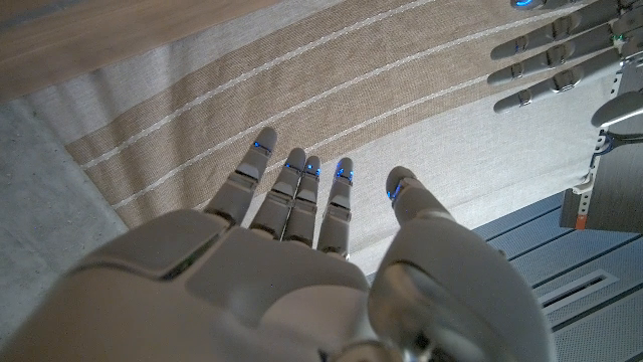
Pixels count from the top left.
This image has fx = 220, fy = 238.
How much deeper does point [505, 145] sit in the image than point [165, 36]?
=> Roughly 0.300 m.
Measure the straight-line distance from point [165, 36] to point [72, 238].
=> Roughly 0.473 m.
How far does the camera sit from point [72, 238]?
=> Roughly 0.515 m.
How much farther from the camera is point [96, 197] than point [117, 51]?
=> Roughly 0.146 m.
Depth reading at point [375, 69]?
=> Roughly 0.607 m.
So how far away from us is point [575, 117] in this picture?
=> Roughly 0.773 m.
